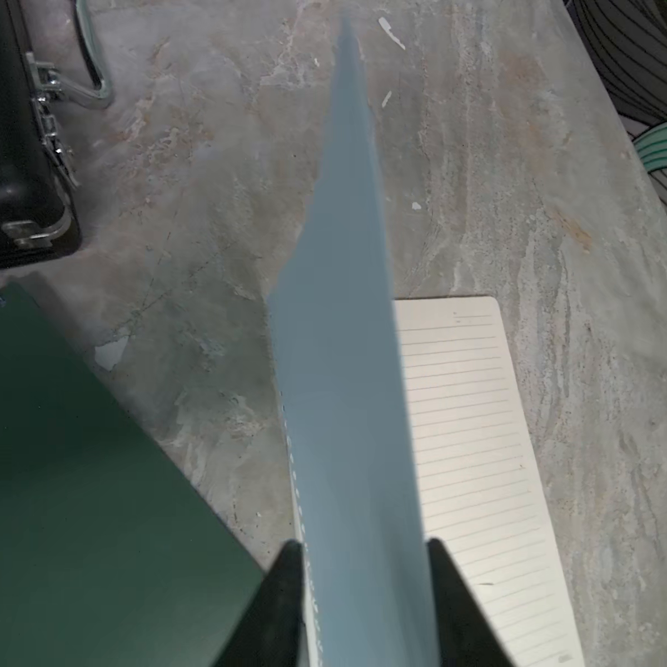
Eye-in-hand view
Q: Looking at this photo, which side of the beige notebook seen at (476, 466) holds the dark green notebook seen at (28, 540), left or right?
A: Left.
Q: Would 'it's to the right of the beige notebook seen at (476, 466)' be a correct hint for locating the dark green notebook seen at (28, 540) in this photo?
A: No.
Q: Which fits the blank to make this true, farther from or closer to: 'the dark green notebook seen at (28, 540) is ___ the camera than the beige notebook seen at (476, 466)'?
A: Closer to.
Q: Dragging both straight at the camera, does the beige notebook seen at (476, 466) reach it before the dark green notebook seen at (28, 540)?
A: No.
